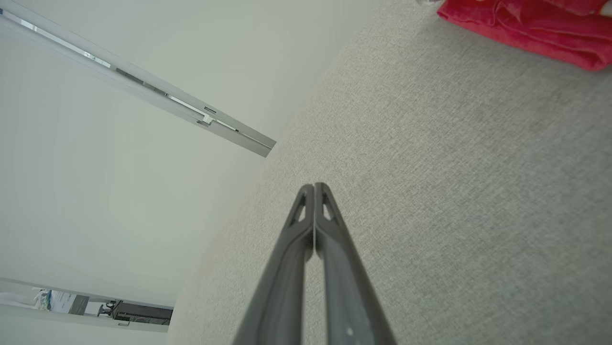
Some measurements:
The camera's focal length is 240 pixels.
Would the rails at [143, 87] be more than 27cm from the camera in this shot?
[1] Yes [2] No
1
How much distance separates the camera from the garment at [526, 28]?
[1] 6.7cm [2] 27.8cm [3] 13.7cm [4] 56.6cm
3
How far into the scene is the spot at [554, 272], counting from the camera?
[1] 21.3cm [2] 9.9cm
2
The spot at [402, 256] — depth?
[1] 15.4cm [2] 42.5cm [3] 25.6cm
1
